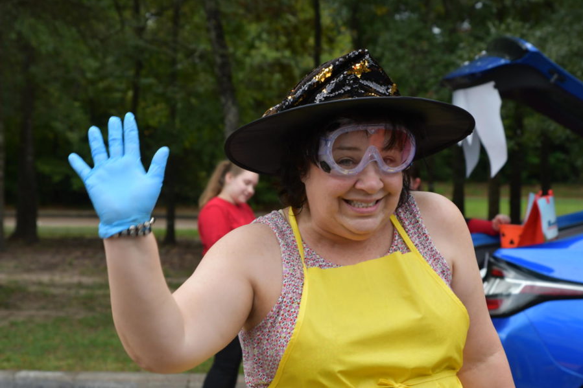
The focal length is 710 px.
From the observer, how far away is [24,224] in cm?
1727

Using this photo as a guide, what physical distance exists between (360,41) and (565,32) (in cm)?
559

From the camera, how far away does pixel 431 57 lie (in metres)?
12.2

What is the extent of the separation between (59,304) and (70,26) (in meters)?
3.48

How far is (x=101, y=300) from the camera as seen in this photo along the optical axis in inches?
347

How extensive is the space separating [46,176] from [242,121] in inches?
803

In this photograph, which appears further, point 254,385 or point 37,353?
point 37,353

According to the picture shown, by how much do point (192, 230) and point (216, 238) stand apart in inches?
689

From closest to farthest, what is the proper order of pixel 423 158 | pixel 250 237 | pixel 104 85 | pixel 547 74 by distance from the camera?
pixel 250 237 → pixel 423 158 → pixel 547 74 → pixel 104 85

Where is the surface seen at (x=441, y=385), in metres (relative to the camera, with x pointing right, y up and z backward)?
(0.38, -0.49, -1.80)

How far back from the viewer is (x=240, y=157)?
196 centimetres

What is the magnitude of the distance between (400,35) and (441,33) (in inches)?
30.6

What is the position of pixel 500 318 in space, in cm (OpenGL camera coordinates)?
(95, -56, -320)

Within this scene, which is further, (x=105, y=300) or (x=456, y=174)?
(x=456, y=174)

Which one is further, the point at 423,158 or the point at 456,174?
the point at 456,174

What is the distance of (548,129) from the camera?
11427 mm

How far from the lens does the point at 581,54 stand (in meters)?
9.94

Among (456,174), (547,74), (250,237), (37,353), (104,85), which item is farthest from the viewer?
(104,85)

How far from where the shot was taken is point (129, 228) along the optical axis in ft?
4.38

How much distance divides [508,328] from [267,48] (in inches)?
524

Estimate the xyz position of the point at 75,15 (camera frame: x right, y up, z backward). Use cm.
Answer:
(-271, 225, -890)

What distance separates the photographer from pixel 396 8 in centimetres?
1411

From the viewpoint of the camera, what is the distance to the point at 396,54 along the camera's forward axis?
12.5 m
